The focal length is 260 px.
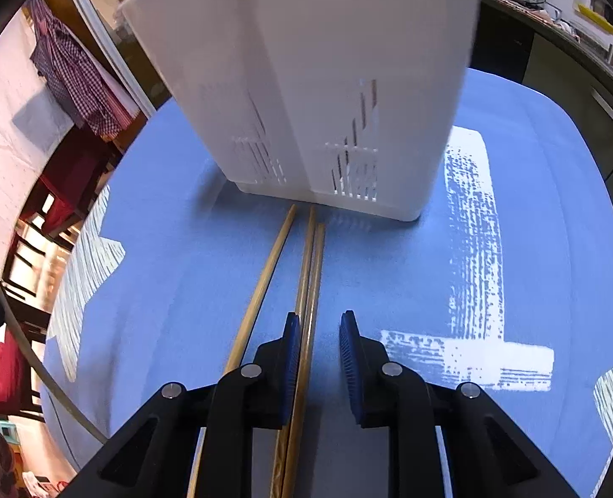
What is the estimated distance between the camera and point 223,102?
10.4 centimetres

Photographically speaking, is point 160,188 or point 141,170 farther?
point 141,170

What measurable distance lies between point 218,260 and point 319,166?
92 millimetres

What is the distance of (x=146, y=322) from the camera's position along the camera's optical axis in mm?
160

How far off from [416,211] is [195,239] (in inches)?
5.98

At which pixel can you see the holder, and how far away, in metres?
[319,87], 0.083 metres

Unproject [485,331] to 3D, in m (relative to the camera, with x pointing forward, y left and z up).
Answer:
(0.114, -0.100, -0.046)

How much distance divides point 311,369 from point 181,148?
0.820 ft

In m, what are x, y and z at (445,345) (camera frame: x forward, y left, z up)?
(0.117, -0.074, -0.051)

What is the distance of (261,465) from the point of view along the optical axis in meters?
0.106

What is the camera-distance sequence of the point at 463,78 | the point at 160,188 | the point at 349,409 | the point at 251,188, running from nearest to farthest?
the point at 463,78, the point at 349,409, the point at 251,188, the point at 160,188

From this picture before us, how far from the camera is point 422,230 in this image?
0.489 ft

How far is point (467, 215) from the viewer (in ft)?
0.480

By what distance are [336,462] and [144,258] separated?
0.202 metres

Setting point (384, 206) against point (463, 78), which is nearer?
point (463, 78)

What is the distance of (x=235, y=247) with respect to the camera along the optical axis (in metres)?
0.170

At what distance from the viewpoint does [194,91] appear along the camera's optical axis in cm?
9.9

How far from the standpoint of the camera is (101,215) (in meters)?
0.234

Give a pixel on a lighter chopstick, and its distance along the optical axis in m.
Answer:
(262, 289), 0.151 m
